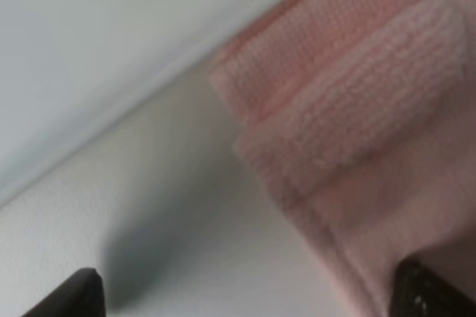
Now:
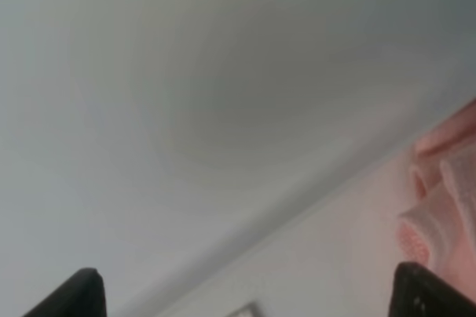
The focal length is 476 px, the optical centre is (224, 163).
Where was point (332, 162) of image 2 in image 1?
[64, 123]
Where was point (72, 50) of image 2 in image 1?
out of view
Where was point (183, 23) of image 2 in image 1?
out of view
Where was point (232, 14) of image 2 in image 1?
out of view
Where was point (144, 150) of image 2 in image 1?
out of view
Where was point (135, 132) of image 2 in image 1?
out of view
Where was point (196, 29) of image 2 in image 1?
out of view
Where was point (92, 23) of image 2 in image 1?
out of view
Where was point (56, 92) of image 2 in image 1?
out of view
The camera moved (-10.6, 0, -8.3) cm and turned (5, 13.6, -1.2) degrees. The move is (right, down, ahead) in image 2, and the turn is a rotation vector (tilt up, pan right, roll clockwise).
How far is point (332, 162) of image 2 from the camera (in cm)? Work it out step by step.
Same point in image 1: (64, 123)
Lens distortion: small
Corrected for the turn = (64, 123) rotated by (-5, -13.6, 1.2) degrees = (-74, 158)
Parallax in x = -74 - 332 = -406 px
Pixels from centre = -74 - 224 = -298 px
Depth = (focal length * move right - pixels from centre * move ahead) / parallax = (476 * (-10.6) - (-298) * (-8.3)) / (-406) = (-5045.6 - 2473.4) / (-406) = -7519 / (-406) = 18.5 cm
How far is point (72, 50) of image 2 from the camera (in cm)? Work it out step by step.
Same point in image 1: out of view, so can't triangulate
Depth by eye: about 16.0 cm
